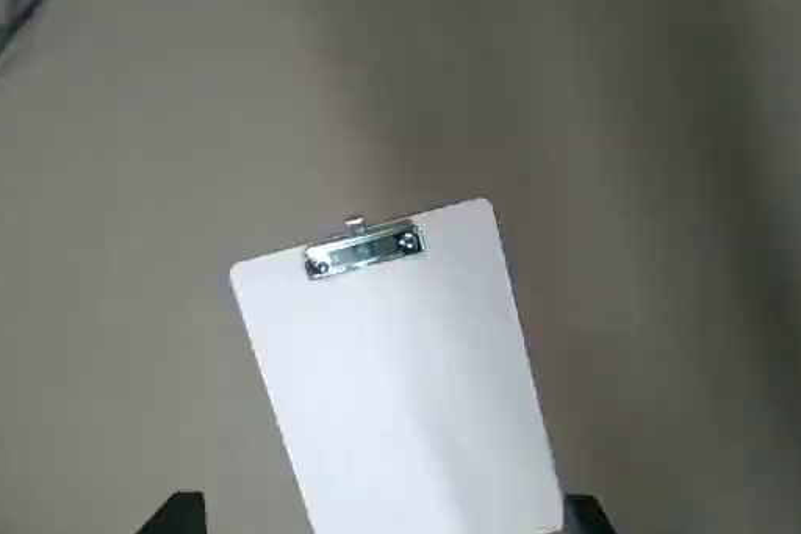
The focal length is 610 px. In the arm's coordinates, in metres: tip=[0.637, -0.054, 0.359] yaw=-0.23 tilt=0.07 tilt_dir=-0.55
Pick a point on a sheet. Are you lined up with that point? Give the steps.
Sheet: at (393, 393)
Going straight down, the gripper lands at: (388, 304)
Gap right in the picture: about 0.003 m
Gap up in the picture: about -0.078 m
Picture right, in the arm's axes = (cos(yaw), sin(yaw)) = (cos(-0.23), sin(-0.23)) = (0.974, -0.228)
Picture up, in the arm's axes = (-sin(yaw), cos(yaw)) = (0.228, 0.974)
Move = gap right * picture right + gap up * picture up = 0.003 * (0.974, -0.228) + (-0.078) * (0.228, 0.974) = (-0.015, -0.077) m
Target = tip + move = (0.637, -0.054) + (-0.015, -0.077) = (0.622, -0.131) m
Distance to move = sqrt((-0.015)^2 + (-0.077)^2) = 0.078 m
Lined up (within 0.02 m)? 0.078 >= 0.02, so no
